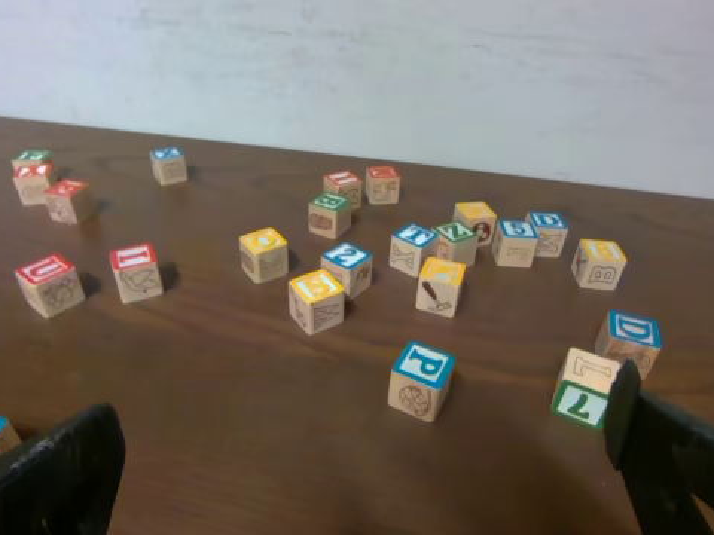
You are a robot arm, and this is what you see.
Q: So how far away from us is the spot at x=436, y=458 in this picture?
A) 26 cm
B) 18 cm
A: A
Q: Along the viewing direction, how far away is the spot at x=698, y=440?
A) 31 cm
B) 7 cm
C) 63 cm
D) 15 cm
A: B
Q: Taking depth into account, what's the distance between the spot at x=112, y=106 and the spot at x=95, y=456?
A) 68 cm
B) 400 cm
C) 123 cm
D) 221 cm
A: A
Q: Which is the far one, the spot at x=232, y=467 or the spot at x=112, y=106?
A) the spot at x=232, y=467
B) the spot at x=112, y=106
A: B
